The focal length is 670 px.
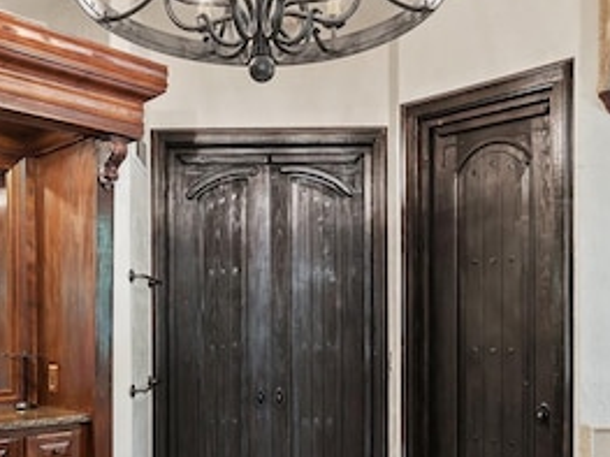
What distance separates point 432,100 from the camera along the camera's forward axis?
11.7 feet

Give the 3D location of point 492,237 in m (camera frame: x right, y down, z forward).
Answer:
(0.90, 0.06, 3.33)

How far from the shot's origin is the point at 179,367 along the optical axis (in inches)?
149

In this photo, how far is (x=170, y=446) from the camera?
3.69m

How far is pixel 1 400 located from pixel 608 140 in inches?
116

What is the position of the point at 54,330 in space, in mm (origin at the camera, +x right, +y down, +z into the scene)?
(-1173, 482, 3033)

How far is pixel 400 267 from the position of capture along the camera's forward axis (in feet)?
11.7

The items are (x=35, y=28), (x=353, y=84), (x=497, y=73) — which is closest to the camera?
(x=35, y=28)

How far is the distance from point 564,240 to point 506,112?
69 cm

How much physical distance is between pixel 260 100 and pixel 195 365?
1.55 m

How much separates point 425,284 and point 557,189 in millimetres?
790

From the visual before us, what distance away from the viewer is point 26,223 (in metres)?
3.14

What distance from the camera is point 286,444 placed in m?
3.79

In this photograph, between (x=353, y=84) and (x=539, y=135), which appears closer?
(x=539, y=135)

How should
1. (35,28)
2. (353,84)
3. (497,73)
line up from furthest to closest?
1. (353,84)
2. (497,73)
3. (35,28)

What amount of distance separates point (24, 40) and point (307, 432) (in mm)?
2482

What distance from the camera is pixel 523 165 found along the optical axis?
328 centimetres

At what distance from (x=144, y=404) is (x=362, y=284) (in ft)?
4.60

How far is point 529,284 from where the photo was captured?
3149mm

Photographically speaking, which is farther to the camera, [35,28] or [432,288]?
[432,288]

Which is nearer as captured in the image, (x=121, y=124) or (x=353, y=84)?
(x=121, y=124)

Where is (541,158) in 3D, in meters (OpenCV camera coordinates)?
(1.07, -0.29, 3.21)

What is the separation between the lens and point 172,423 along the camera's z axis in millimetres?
3719
